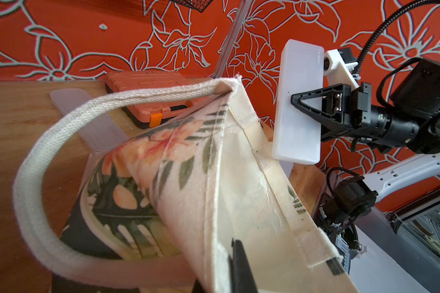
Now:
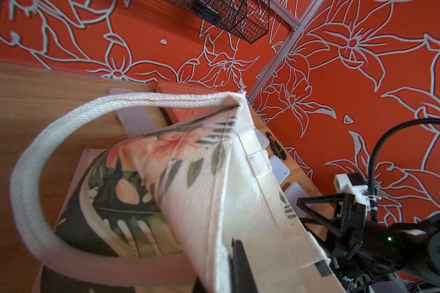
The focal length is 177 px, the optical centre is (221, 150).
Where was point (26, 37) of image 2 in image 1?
out of view
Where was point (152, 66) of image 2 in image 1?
[98, 58]
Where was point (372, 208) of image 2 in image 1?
moved
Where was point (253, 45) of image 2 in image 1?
[205, 15]
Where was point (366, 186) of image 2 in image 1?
moved
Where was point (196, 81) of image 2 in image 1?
[153, 67]
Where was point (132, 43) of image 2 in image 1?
[64, 34]
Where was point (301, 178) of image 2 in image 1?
hidden
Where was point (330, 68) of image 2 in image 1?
[288, 27]
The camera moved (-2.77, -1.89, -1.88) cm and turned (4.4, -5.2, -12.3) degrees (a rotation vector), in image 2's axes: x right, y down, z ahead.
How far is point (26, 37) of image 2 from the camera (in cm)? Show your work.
In image 1: out of view, so can't triangulate
Estimated depth ≈ 39.9 cm
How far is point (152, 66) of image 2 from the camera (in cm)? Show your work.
In image 1: (98, 58)
Lens distortion: small, but non-square pixels can throw off triangulation
Estimated depth ≈ 60.2 cm
